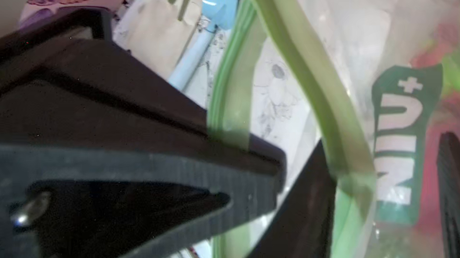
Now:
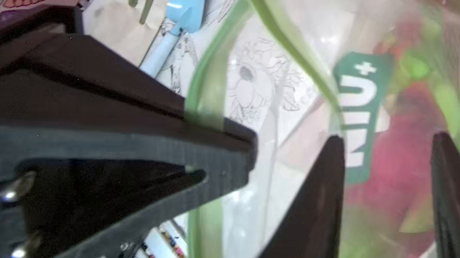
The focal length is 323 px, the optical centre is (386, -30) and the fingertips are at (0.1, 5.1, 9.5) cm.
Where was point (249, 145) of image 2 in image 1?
[277, 166]
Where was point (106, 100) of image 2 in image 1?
[125, 114]
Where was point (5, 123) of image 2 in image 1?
[14, 142]
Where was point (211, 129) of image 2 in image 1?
[235, 148]
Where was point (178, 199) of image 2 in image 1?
[200, 225]
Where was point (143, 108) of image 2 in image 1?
[163, 123]
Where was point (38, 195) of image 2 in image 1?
[55, 215]
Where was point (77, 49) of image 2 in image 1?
[97, 58]
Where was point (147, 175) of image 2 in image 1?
[171, 193]
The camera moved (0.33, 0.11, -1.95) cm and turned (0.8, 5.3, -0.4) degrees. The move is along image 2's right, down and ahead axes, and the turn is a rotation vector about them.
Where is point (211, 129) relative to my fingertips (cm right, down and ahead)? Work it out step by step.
Same point in image 1: (235, 148)
Lens distortion: small
Corrected for the turn = (235, 148) rotated by (-0.8, -5.3, 0.4) degrees = (194, 162)
Disparity in y = 162 - 129 = 33 px
Pixels from centre = 162 - (-30) = 192 px
Depth = (focal length * move down - pixels from centre * move ahead) / disparity = (323 * 0.11 - 192 * (-1.95)) / 33 = (35.53 - (-374.4)) / 33 = 409.93 / 33 = 12.4 cm
Right of the camera ≈ -6.7 cm
Down from the camera ≈ 5.7 cm
Offset = (right, down, depth) - fingertips = (-6.7, 5.7, 12.4) - (0.1, 5.1, 9.5) = (-6.8, 0.6, 2.9) cm
If I closed now, would that point be between the fingertips? no
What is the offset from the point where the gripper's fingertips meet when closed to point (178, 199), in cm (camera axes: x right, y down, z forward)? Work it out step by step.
Same point in image 1: (200, 225)
Lens distortion: small
Corrected for the turn = (200, 225) rotated by (-0.8, -5.3, 0.4) degrees = (153, 247)
Disparity in y = 247 - 199 = 48 px
Pixels from centre = 247 - (-30) = 277 px
Depth = (focal length * move down - pixels from centre * move ahead) / disparity = (323 * 0.11 - 277 * (-1.95)) / 48 = (35.53 - (-540.15)) / 48 = 575.68 / 48 = 12.0 cm
Right of the camera ≈ -7.8 cm
Down from the camera ≈ 8.0 cm
Offset = (right, down, depth) - fingertips = (-7.8, 8.0, 12.0) - (0.1, 5.1, 9.5) = (-7.9, 2.9, 2.5) cm
If I closed now, would that point be between the fingertips? no
